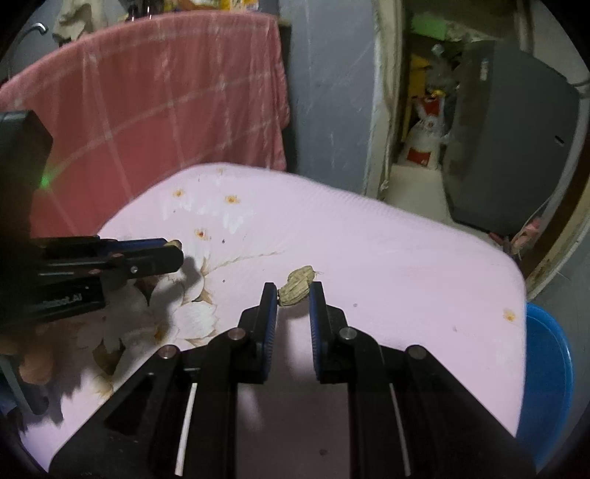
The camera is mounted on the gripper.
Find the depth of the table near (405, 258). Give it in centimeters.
16 cm.
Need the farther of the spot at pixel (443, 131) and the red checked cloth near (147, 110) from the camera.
The spot at pixel (443, 131).
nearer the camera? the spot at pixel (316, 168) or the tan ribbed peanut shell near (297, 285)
The tan ribbed peanut shell near (297, 285).
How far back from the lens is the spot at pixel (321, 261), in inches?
7 in.
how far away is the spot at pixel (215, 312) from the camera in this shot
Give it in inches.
6 in.
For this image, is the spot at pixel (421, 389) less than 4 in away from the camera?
Yes.
